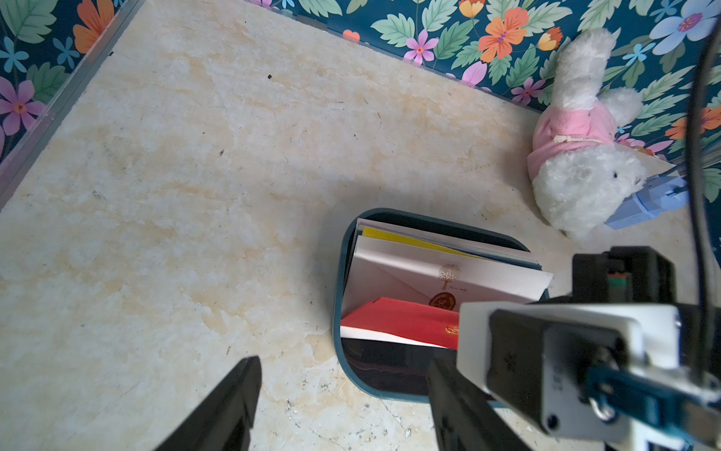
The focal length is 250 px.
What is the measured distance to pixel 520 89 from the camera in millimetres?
508

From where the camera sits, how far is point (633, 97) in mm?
447

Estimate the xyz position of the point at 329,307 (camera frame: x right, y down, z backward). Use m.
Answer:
(-0.022, 0.085, -0.282)

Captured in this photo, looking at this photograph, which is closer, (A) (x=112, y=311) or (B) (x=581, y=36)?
(A) (x=112, y=311)

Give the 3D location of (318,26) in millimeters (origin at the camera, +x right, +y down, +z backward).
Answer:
(-55, -331, -445)

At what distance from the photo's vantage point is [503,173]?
438mm

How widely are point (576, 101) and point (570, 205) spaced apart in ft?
0.492

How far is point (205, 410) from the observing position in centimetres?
7.1

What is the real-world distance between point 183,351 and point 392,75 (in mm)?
486

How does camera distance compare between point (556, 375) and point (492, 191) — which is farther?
point (492, 191)

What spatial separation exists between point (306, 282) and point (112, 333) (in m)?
0.179

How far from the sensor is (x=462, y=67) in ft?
1.585

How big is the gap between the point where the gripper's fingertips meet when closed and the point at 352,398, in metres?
0.198

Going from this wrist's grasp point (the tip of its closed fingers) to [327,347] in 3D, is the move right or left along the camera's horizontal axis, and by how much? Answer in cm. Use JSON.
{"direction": "left", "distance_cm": 2.4}

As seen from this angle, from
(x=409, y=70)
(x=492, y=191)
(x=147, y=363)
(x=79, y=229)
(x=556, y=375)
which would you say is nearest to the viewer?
(x=556, y=375)

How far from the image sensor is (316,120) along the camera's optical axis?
1.220ft

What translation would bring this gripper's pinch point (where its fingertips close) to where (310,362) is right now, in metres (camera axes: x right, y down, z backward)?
(-0.040, 0.080, -0.164)

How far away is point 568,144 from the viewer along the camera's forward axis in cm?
37.9

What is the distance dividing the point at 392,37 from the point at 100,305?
0.538 metres

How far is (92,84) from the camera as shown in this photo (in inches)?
12.03

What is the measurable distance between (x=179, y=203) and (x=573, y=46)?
634mm

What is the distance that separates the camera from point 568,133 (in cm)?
38.4

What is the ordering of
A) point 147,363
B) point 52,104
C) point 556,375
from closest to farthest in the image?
point 556,375 < point 147,363 < point 52,104

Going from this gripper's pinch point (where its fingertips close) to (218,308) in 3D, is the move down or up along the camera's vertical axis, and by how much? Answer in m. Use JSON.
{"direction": "down", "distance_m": 0.027}

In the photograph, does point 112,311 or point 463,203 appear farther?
point 463,203

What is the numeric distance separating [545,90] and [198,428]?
2.261 ft

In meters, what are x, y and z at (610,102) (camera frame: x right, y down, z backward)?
(0.463, -0.206, -0.445)
